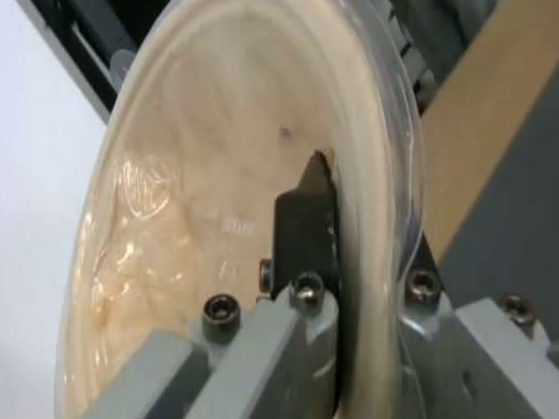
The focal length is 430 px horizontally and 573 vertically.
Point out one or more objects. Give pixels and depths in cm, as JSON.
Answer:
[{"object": "bowl", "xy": [228, 158], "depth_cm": 18.7}]

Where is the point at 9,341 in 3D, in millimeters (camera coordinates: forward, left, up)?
(533, 326, -119)

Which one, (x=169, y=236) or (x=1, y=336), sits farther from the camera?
(x=1, y=336)

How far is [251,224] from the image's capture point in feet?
0.59

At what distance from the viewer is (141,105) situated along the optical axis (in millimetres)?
199

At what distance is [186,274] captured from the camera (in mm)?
193

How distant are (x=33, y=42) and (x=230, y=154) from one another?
0.47 m

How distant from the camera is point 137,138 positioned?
0.666 ft

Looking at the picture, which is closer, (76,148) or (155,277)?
(155,277)

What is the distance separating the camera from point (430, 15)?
126.2cm

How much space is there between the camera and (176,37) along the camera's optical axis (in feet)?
0.60

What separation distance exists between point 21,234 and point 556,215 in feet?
1.91

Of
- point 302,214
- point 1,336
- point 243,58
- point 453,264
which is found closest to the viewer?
point 302,214

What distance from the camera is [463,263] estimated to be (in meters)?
0.41

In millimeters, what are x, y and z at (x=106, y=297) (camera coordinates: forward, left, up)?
(198, 78, -30)

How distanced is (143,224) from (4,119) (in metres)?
0.43

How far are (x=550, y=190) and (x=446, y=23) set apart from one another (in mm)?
1001

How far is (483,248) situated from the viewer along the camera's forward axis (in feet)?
1.31
